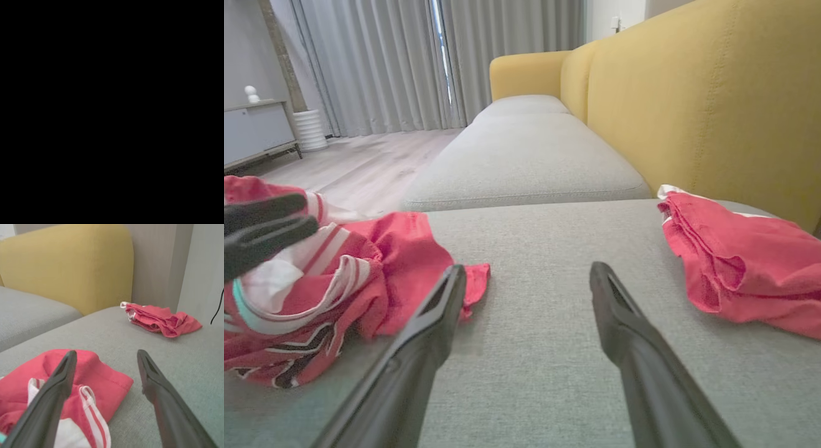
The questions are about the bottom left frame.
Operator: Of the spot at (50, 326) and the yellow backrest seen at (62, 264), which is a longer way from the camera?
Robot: the yellow backrest seen at (62, 264)
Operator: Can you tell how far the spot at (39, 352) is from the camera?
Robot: 29.0 cm
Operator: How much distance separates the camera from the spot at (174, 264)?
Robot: 73.7 cm
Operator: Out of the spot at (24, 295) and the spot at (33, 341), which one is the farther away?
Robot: the spot at (24, 295)
